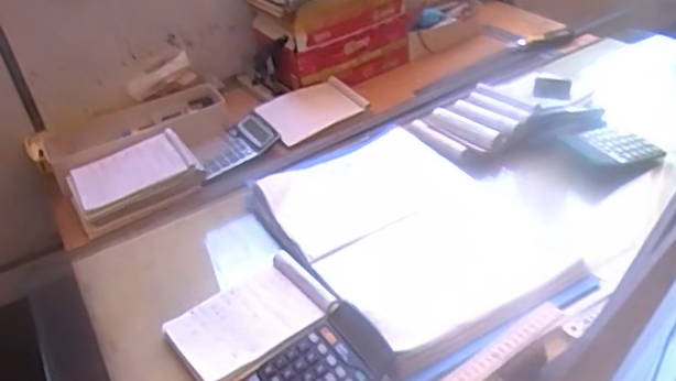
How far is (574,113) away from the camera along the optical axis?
1122 millimetres

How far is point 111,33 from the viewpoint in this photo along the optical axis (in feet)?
4.567

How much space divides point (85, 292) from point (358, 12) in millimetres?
802

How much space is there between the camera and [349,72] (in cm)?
143.8

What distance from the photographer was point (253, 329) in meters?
0.843

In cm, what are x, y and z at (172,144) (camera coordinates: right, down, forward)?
(-31.0, -8.6, 119.3)

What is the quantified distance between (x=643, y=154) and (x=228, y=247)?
681 mm

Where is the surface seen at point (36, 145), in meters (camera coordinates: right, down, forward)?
(-0.614, -0.091, 1.299)

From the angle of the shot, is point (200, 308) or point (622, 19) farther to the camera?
point (622, 19)

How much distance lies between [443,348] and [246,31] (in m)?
1.024

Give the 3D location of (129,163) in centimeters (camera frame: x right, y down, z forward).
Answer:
(-39.1, -5.1, 119.4)

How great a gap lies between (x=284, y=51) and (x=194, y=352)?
72.5 centimetres

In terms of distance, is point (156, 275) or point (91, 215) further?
point (91, 215)

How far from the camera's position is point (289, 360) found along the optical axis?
0.781 meters

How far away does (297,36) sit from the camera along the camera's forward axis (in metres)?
1.336

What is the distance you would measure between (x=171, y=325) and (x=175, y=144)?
430 mm

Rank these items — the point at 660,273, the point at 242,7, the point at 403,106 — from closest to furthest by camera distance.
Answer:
the point at 660,273 → the point at 403,106 → the point at 242,7

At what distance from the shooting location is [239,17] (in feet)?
4.995

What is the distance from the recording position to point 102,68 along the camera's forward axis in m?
1.389

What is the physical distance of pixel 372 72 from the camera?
58.71 inches

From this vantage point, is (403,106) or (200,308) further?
(403,106)

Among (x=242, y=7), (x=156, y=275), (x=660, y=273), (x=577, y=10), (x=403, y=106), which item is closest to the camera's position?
(x=660, y=273)

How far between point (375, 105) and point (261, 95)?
0.275 m
